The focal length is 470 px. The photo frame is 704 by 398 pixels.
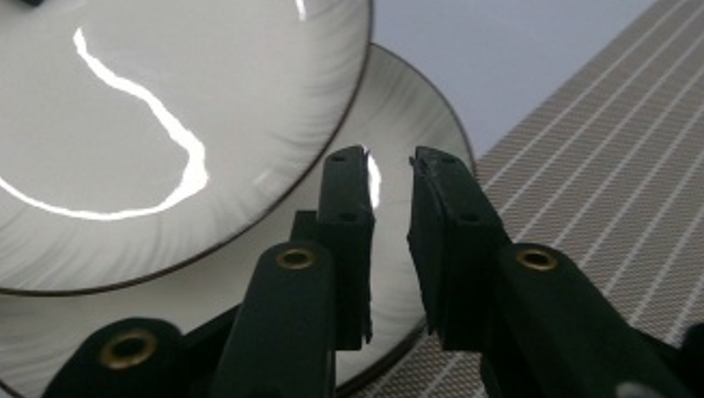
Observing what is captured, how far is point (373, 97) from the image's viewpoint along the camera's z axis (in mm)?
208

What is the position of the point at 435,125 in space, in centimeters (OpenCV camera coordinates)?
(3.4, -3.0, 18.7)

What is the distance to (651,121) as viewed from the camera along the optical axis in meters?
0.24

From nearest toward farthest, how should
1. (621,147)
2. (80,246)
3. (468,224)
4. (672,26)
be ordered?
1. (468,224)
2. (80,246)
3. (621,147)
4. (672,26)

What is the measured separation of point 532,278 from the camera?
0.07 metres

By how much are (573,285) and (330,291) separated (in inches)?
1.30

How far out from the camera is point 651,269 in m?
0.19

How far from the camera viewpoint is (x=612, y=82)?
261 millimetres

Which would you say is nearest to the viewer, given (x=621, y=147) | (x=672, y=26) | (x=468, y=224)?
(x=468, y=224)

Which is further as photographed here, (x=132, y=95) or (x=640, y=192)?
(x=640, y=192)

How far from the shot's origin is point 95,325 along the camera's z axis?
164 mm

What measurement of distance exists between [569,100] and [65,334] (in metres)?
0.25

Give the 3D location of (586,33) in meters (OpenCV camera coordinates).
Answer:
(0.148, -0.105, 0.289)

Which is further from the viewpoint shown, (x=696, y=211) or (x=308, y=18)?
(x=696, y=211)

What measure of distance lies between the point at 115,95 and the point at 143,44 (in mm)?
23

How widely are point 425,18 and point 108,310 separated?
238 mm

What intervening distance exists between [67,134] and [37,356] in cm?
7.7

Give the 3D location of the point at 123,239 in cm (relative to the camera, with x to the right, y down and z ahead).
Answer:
(-7.8, 1.4, 16.0)

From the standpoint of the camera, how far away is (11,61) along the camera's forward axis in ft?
0.57

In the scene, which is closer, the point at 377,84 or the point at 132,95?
the point at 132,95

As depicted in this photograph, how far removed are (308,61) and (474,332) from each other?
126mm

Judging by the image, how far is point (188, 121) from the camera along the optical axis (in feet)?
0.57

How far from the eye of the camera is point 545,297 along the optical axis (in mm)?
61
